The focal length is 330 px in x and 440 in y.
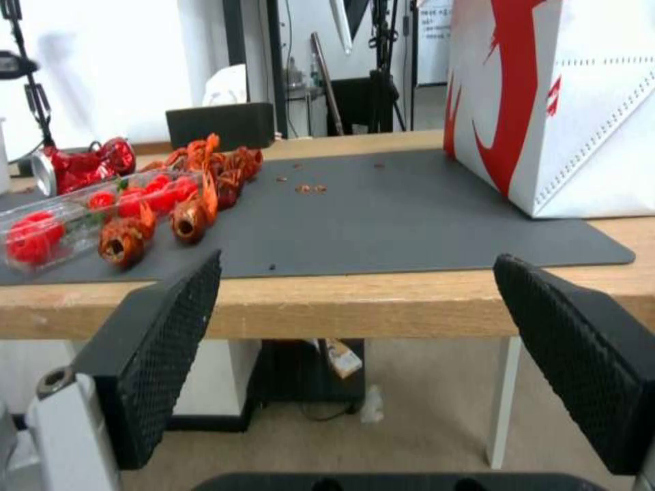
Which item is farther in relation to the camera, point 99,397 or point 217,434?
point 217,434

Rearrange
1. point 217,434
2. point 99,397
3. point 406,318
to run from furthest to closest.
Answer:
point 217,434, point 406,318, point 99,397

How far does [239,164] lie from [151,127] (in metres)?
0.518

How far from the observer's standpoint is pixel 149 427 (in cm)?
7.4

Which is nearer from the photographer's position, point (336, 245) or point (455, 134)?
point (336, 245)

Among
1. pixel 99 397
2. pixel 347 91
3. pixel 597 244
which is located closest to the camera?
pixel 99 397

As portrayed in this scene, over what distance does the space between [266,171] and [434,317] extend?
0.402 m

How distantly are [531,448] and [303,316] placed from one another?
3.653ft

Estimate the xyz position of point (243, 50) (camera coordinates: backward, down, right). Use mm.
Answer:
(-971, -438, -255)

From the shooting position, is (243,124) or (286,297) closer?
(286,297)

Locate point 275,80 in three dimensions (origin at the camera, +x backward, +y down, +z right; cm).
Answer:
(-135.0, -51.5, -22.3)

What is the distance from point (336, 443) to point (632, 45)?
107.4 cm

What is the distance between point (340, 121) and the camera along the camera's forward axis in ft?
9.531

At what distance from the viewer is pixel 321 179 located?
480mm

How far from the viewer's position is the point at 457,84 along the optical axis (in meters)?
0.434

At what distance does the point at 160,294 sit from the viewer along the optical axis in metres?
0.087

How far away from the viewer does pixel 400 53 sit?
252.7cm

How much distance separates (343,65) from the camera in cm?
287.0

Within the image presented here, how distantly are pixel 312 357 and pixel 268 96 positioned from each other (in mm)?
807

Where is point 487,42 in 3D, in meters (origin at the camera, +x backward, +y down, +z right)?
(-0.340, -0.159, 0.162)

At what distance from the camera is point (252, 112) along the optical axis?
75.7cm

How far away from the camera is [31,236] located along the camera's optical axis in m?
0.269

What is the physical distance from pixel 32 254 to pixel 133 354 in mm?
296
